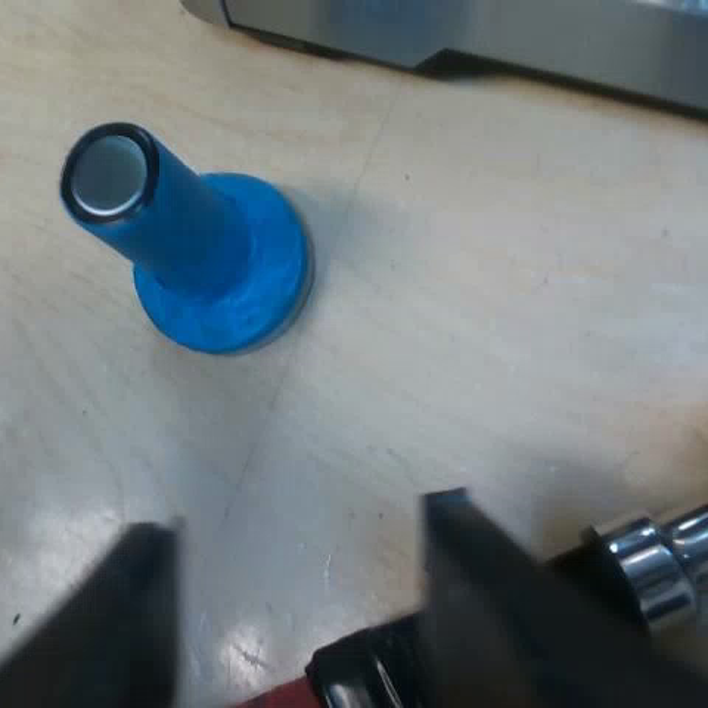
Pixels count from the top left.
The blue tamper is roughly 0.04 meters across.
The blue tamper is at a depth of 0.21 meters.
